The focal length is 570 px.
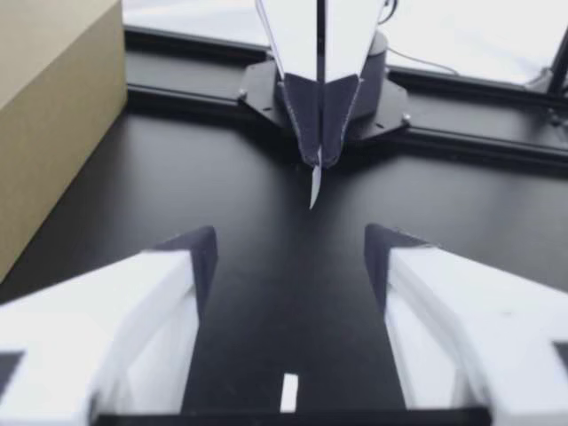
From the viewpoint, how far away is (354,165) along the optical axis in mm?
602

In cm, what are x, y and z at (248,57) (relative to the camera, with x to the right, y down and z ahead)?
(-7.3, -21.0, 77.6)

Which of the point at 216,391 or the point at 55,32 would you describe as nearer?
the point at 216,391

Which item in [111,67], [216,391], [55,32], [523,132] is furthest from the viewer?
[523,132]

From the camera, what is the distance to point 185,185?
1.773 feet

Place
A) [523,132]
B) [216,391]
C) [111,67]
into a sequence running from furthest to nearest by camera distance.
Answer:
[523,132]
[111,67]
[216,391]

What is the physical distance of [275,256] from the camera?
479 millimetres

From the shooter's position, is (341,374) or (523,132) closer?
(341,374)

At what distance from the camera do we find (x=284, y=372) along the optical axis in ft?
1.281

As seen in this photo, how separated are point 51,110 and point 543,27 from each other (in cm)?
67.6

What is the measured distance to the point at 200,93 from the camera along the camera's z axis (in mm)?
652

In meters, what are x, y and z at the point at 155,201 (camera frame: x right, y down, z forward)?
(-0.133, -0.007, 0.516)

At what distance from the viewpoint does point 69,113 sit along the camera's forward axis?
487 millimetres

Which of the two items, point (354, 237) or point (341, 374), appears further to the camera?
point (354, 237)

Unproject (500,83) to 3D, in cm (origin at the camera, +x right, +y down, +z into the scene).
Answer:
(27.1, -17.3, 77.3)

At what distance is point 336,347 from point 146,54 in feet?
1.678

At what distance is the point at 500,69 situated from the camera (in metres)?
0.827

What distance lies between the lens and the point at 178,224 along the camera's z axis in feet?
1.628

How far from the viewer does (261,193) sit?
21.41 inches

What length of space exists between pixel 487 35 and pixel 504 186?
1.278 feet

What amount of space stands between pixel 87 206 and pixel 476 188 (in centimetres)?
38.3

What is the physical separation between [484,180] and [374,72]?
16.6cm
